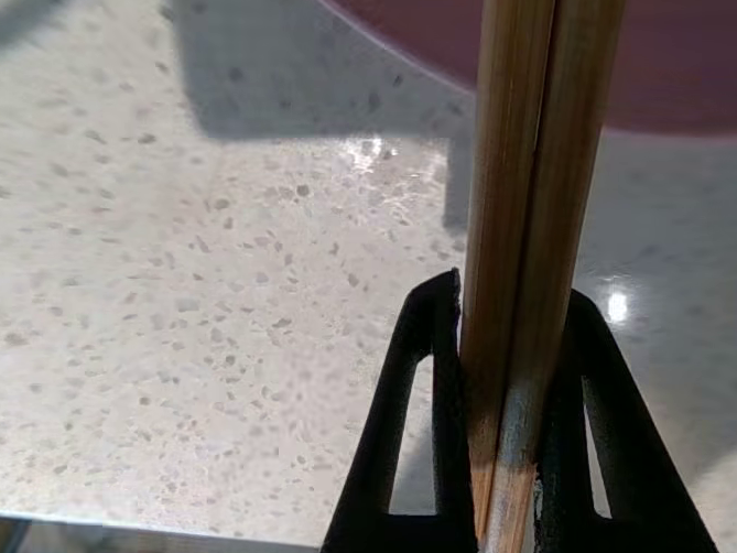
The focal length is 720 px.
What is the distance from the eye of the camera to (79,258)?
0.579 ft

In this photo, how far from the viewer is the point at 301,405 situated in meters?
0.201

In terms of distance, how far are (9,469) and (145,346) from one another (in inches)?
2.66

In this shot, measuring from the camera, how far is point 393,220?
16.9 centimetres

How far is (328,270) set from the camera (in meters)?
0.177

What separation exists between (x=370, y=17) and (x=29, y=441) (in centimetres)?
16.1

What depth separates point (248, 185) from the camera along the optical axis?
0.543 ft

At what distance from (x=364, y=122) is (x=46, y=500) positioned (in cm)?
15.7

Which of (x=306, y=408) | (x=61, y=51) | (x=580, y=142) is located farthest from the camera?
(x=306, y=408)

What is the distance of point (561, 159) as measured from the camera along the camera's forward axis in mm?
85

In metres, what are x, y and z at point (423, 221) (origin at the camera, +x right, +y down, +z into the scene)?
(0.013, -0.012, 0.169)

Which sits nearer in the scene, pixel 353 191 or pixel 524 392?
pixel 524 392

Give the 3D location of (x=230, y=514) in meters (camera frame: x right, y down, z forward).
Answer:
(-0.043, 0.076, 0.228)

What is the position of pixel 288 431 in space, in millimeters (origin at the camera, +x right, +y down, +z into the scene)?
(-22, 45, 207)

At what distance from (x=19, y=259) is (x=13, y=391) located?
0.145ft

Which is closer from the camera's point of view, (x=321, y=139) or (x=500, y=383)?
(x=500, y=383)

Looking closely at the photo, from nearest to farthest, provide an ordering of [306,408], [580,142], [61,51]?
[580,142] → [61,51] → [306,408]

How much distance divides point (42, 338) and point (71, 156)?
53 mm

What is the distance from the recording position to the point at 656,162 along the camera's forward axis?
16.0cm

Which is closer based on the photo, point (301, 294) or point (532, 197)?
point (532, 197)

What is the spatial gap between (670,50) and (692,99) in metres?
0.012

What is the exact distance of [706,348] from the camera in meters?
0.188

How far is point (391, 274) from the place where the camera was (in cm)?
17.7
